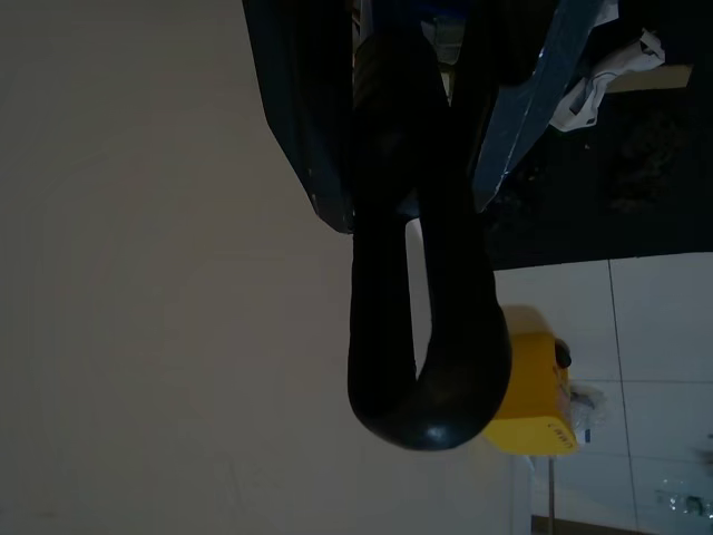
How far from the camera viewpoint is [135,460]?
1.302 feet

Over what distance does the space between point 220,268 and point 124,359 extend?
0.477 feet

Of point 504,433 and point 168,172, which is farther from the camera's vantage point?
point 504,433

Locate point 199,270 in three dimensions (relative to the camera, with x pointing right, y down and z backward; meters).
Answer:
(-0.168, -0.001, -0.481)

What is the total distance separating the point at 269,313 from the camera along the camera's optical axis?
0.565m

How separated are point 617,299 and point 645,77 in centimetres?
55.4

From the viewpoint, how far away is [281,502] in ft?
1.791

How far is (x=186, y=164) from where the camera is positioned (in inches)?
18.90

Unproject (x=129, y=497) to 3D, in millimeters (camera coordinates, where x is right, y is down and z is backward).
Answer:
(-198, 198, -388)

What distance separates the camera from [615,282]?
1041mm

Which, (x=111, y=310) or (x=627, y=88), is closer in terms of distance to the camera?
(x=111, y=310)

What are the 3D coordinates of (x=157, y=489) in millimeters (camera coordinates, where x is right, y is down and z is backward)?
(-184, 203, -411)

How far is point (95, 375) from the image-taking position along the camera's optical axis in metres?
0.376

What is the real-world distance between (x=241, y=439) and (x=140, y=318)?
0.184 m

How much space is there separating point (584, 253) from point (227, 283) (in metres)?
0.818

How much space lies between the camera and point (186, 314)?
46.2cm

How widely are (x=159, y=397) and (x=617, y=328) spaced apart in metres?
1.131

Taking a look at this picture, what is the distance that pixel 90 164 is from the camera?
1.288 feet

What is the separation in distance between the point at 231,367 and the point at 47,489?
0.200 m

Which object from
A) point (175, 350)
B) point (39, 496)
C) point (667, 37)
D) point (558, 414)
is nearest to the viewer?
point (39, 496)

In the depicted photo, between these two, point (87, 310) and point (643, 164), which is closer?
point (87, 310)

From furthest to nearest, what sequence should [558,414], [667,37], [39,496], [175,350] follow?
[558,414] > [667,37] > [175,350] > [39,496]

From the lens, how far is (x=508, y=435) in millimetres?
1176
